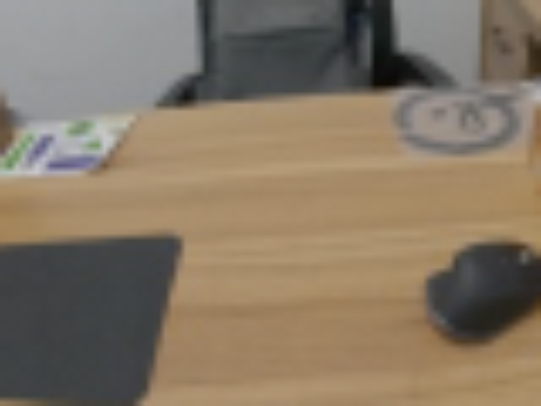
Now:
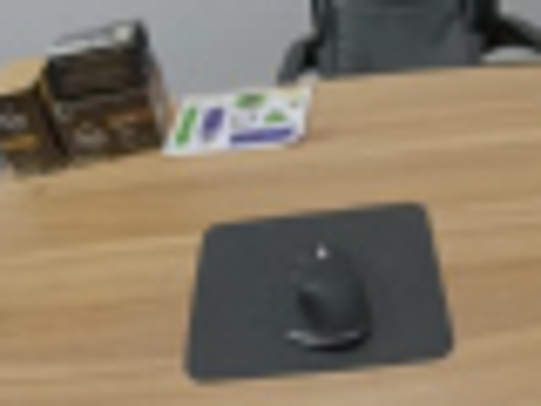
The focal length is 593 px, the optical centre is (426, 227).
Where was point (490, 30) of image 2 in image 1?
[385, 66]
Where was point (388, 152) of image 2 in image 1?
[176, 181]
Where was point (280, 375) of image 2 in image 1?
out of view
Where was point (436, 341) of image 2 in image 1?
[130, 386]
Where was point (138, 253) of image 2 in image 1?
out of view
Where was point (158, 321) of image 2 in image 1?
out of view
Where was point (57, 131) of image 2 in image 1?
out of view
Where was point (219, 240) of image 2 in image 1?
out of view
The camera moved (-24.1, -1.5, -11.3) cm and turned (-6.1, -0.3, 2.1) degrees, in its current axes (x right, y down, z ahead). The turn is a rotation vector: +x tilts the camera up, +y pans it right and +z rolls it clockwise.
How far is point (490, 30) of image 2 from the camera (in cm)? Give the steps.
In image 1: (385, 66)
Lens distortion: too large to triangulate
Estimated depth ≈ 133.4 cm
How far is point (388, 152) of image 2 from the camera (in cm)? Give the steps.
In image 1: (176, 181)
Lens distortion: too large to triangulate
Estimated depth ≈ 74.9 cm
